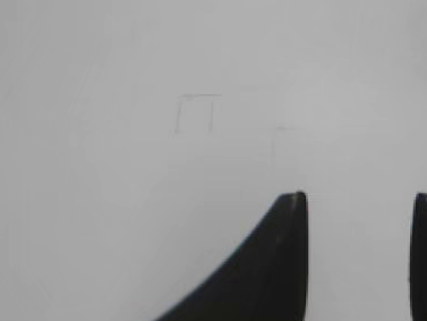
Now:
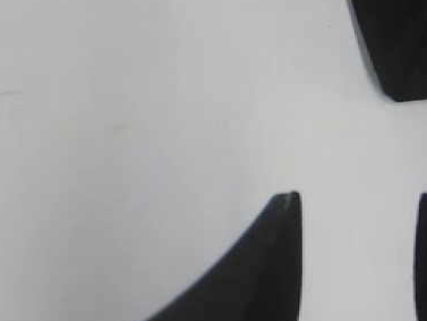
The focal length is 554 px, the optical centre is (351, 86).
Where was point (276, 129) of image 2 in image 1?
[425, 134]
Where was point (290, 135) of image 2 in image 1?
out of view
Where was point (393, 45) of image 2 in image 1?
out of view
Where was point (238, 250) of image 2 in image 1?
on the gripper
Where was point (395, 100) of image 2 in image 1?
out of view
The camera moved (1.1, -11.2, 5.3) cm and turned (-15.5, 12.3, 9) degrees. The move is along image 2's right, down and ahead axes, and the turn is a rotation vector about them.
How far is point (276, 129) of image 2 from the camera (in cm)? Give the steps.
Same point in image 1: (425, 134)
Lens distortion: small
Without the rotation = (425, 134) rotated by (15.5, -12.3, -9) degrees = (300, -20)
Disparity in y = -20 - 129 = -149 px
Pixels from centre = -20 - 86 = -106 px
Depth = (focal length * move down - pixels from centre * move ahead) / disparity = (554 * (-11.2) - (-106) * 5.3) / (-149) = (-6204.8 - (-561.8)) / (-149) = -5643 / (-149) = 37.9 cm
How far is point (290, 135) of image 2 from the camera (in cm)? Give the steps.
Same point in image 1: out of view, so can't triangulate
Depth: about 37.6 cm
